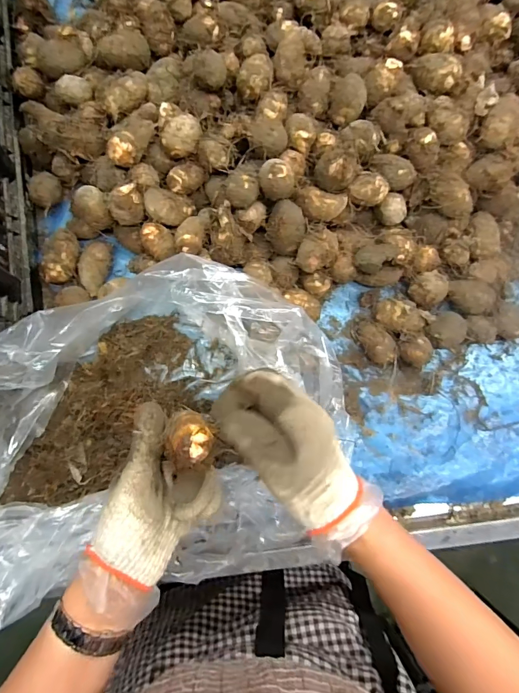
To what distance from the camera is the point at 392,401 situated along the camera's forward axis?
481 millimetres

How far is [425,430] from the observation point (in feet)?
1.59

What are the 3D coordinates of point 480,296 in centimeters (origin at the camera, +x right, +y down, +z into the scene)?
(25.0, -5.9, 46.7)

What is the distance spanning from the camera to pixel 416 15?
462mm

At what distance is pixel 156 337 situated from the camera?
0.46 m

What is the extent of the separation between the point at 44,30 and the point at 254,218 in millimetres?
385

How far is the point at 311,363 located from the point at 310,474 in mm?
179

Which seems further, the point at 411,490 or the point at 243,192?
the point at 411,490

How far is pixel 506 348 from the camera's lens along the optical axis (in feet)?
1.64

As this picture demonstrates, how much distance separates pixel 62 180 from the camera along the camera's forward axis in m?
0.47

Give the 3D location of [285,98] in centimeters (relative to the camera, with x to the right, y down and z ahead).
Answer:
(2.7, -26.9, 41.8)

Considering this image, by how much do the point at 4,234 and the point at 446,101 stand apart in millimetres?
492

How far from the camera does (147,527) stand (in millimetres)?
293

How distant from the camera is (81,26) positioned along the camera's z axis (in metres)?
0.46

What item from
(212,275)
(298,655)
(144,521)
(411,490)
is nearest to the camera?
(144,521)

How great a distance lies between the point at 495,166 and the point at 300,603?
0.59 m

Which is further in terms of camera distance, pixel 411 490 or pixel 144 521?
pixel 411 490

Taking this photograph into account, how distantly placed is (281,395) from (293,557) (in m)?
0.24

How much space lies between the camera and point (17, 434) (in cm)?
40.0

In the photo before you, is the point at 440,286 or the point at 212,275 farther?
the point at 440,286

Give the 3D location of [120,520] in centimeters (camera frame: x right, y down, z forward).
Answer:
(-10.2, 12.7, 28.6)

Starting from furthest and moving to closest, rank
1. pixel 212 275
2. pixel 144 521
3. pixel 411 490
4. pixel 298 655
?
1. pixel 411 490
2. pixel 298 655
3. pixel 212 275
4. pixel 144 521

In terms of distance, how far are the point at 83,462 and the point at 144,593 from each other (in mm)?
177
